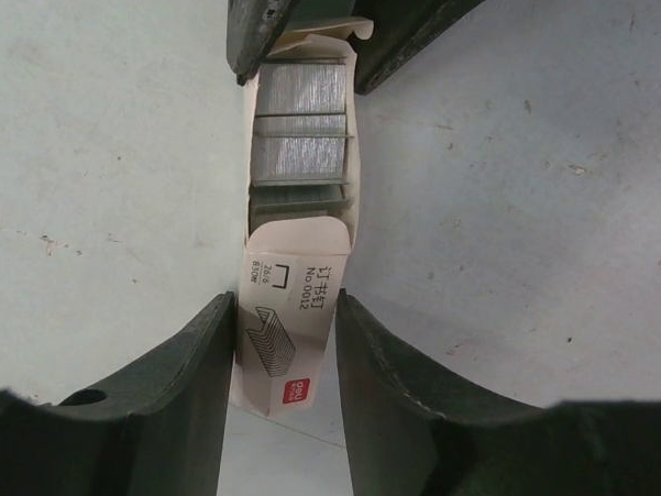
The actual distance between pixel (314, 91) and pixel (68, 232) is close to 0.081 metres.
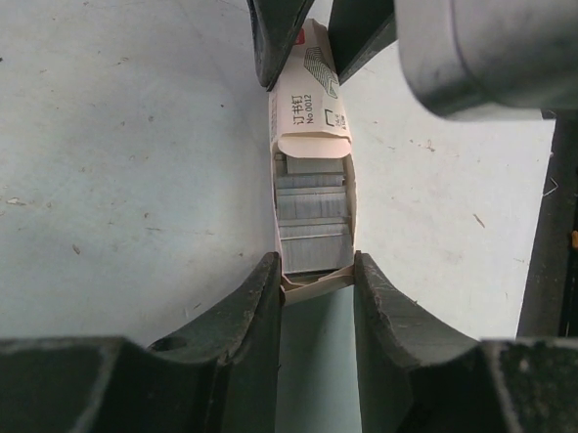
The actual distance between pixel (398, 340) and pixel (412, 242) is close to 0.098 metres.
